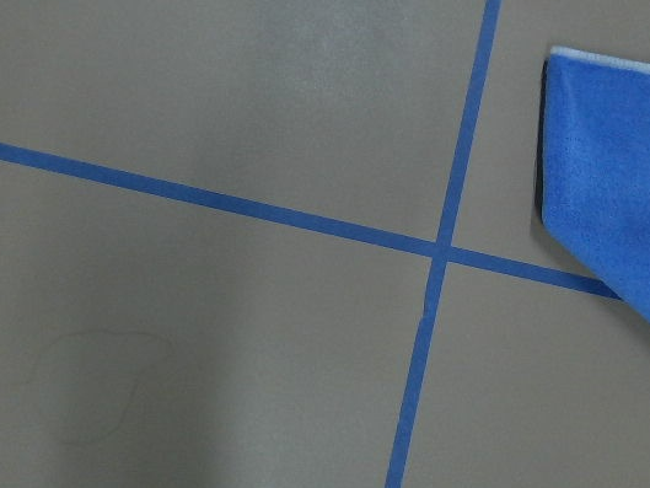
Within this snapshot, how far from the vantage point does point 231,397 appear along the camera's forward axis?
13.77 inches

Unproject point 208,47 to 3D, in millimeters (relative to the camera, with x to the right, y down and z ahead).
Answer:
(-74, -125, 357)

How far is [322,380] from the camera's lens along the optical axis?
1.166 ft

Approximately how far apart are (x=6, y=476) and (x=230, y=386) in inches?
5.54

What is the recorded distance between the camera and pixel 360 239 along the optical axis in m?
0.36

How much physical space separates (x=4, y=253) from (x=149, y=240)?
0.09 m

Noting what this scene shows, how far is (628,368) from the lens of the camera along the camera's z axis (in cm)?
37.6

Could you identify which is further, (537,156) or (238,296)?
(537,156)

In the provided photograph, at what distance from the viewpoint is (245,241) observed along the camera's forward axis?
1.160 ft

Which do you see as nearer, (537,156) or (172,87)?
(172,87)

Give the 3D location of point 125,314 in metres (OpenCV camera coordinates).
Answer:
(-0.121, 0.043, 0.345)

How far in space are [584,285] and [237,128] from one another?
0.25 m

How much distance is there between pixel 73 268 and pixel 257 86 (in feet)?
0.52

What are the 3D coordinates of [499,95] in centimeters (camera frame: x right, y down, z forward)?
(11.5, -9.8, 37.5)

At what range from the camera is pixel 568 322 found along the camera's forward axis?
0.37 meters

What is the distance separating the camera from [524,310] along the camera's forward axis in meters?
0.37

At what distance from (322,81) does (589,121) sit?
17.7 centimetres

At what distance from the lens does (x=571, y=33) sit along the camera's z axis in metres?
0.38

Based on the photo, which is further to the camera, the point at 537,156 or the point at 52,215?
the point at 537,156

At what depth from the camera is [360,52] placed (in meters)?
0.37

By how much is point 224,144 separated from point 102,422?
0.18 metres
